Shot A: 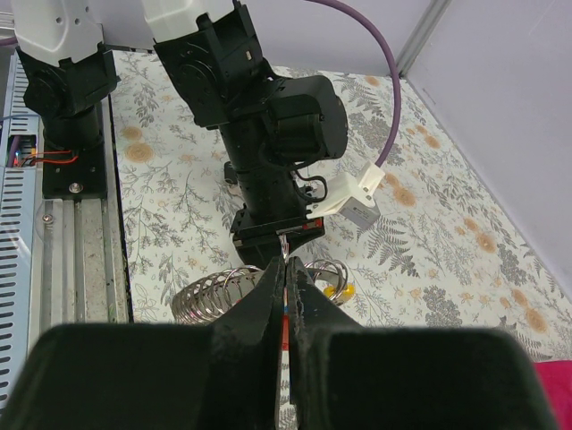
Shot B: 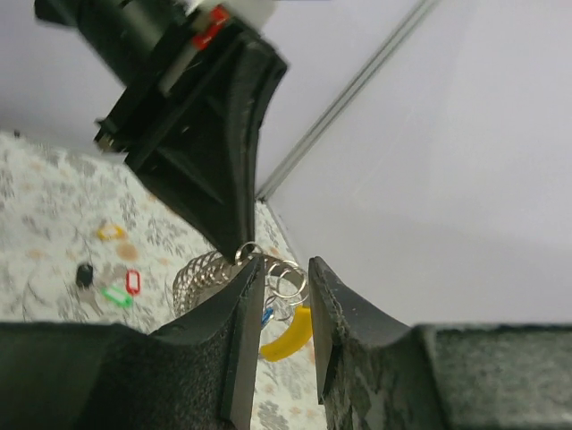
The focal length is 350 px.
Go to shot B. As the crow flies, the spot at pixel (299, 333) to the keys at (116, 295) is 40 centimetres.
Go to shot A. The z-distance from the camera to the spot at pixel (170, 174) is 50 centimetres.
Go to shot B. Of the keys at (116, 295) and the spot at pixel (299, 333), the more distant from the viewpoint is the keys at (116, 295).
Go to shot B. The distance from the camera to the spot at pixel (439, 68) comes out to 80 centimetres.
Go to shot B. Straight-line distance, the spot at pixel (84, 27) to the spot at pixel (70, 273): 43 centimetres.
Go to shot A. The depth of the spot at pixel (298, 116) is 28 centimetres.
